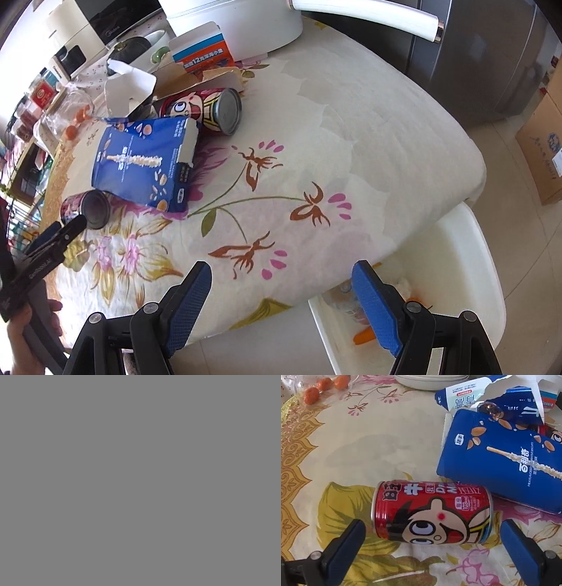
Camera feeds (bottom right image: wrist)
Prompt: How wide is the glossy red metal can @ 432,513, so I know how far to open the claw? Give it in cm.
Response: 4.6

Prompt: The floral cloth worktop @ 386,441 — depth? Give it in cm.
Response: 20.4

